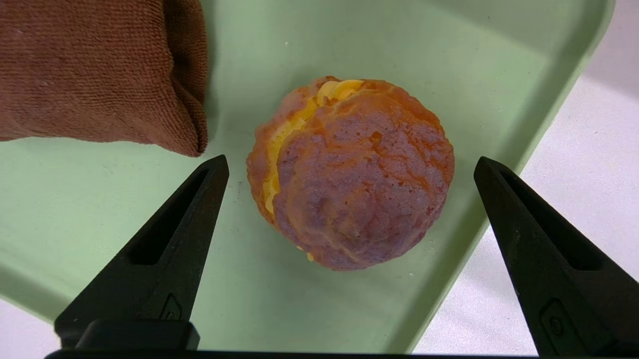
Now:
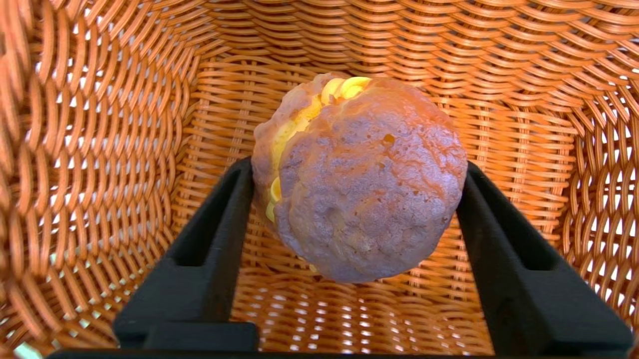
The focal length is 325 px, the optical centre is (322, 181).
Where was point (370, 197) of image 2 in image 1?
moved
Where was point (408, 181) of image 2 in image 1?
moved
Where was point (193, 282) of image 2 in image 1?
on the gripper
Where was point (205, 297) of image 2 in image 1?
on the gripper
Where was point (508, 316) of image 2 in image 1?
on the gripper
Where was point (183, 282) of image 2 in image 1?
on the gripper
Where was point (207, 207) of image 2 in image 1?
on the gripper
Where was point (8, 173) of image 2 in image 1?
out of view
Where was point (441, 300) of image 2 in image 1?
out of view
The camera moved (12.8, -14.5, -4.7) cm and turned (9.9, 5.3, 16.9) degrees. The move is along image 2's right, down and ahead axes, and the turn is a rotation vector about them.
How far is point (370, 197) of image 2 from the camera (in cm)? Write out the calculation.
Same point in image 1: it moved, so can't triangulate
Depth by eye ≈ 8.8 cm
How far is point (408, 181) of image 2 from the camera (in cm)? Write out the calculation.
Same point in image 1: it moved, so can't triangulate
Depth by eye ≈ 8.7 cm
